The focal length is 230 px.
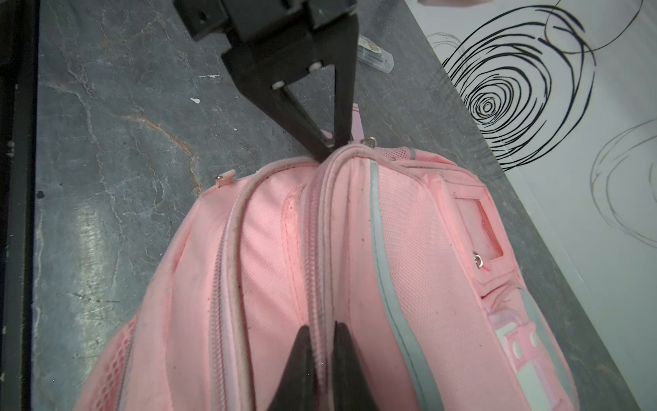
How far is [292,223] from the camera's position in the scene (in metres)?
0.125

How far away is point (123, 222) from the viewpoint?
209 millimetres

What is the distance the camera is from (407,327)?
122mm

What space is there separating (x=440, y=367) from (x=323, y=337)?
84mm

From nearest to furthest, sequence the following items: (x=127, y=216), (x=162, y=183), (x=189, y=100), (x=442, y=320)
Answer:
(x=442, y=320), (x=127, y=216), (x=162, y=183), (x=189, y=100)

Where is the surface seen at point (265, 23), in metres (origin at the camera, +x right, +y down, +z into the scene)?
(-0.024, -0.072, 0.097)

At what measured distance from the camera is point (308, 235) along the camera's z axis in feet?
0.365

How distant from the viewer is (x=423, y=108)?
46.6 cm

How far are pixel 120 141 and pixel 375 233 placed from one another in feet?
0.875

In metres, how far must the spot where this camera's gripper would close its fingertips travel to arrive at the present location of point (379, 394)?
0.038

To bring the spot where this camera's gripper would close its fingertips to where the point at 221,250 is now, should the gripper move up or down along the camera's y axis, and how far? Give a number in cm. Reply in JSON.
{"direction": "up", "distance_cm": 2.9}

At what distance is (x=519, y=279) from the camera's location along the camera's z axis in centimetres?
25.5

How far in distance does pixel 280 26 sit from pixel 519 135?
60.8 cm

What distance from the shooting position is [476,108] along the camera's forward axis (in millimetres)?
565

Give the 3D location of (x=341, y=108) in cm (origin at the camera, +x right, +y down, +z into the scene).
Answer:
(1.2, -5.3, 13.5)

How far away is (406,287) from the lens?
13.2 centimetres

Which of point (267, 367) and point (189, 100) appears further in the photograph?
point (189, 100)

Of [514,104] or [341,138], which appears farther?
[514,104]

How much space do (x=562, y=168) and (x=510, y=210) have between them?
0.133 meters

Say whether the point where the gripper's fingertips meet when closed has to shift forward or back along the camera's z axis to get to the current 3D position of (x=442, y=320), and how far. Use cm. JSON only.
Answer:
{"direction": "forward", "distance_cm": 4.2}

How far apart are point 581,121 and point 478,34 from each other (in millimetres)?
283

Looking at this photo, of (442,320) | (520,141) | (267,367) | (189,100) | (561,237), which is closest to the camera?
(267,367)

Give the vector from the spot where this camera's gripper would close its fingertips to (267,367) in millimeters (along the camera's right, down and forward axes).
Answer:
(-22, 14, 2)

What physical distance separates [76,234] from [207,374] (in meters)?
0.191

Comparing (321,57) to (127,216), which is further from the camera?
(127,216)

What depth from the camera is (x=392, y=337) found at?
0.379 feet

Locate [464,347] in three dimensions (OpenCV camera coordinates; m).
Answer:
(0.085, 0.080, 0.136)
